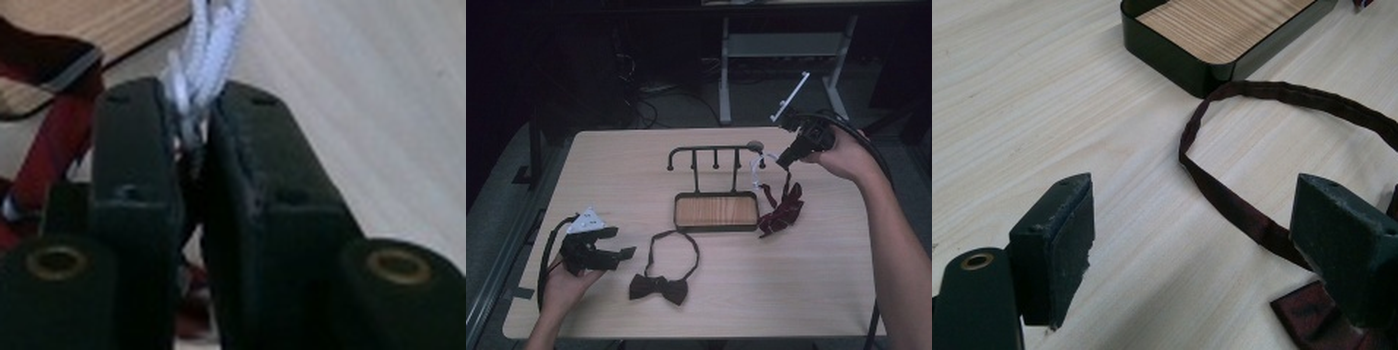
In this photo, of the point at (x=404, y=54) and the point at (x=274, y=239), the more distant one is the point at (x=404, y=54).
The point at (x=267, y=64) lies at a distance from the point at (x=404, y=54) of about 53 mm.
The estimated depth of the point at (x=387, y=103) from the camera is 307 mm.
